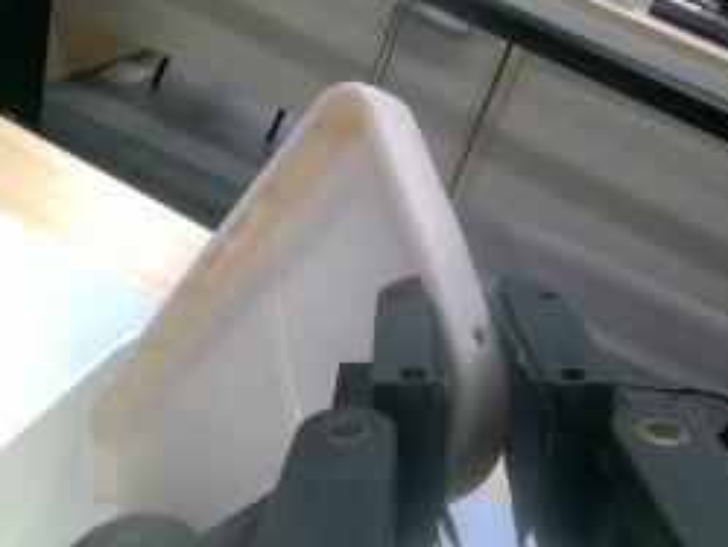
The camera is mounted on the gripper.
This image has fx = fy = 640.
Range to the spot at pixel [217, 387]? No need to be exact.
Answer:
0.20 m, roughly.
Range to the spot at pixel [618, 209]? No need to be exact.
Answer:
1.37 m, roughly.
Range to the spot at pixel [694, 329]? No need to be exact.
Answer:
1.79 m, roughly.
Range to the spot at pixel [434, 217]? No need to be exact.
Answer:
0.12 m, roughly.
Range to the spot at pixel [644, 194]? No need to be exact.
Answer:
1.33 m, roughly.
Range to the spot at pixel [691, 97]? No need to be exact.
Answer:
0.85 m, roughly.
